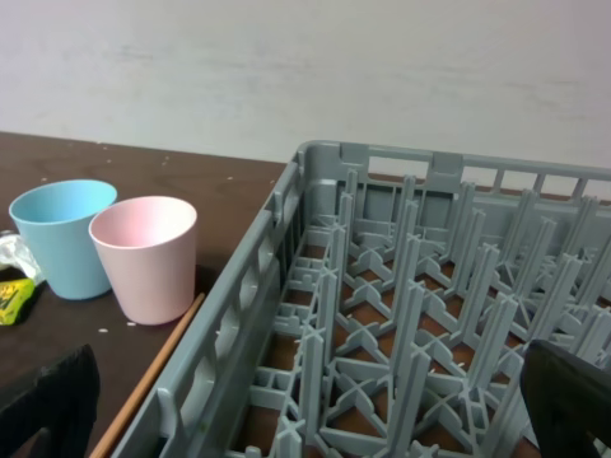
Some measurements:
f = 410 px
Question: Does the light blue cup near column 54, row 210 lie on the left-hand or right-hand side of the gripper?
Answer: From what I can see, left.

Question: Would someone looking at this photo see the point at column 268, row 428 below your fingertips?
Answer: Yes.

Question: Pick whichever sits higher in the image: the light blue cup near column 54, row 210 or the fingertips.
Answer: The light blue cup near column 54, row 210 is higher in the image.

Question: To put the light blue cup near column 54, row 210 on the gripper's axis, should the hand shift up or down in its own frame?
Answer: Move down.

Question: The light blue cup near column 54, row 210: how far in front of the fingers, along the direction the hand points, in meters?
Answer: That'd be 0.248 m.

